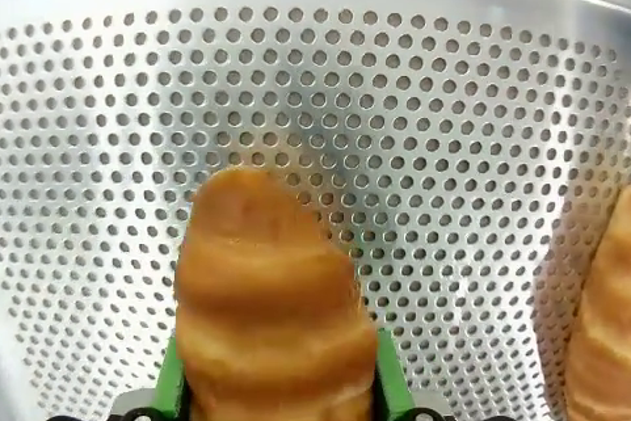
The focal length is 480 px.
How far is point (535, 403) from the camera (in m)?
0.203
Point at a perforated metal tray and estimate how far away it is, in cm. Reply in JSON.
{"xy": [457, 100], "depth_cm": 15.3}
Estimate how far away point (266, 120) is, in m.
0.158
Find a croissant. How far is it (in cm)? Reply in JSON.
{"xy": [276, 337], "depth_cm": 10.6}
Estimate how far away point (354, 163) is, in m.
0.164
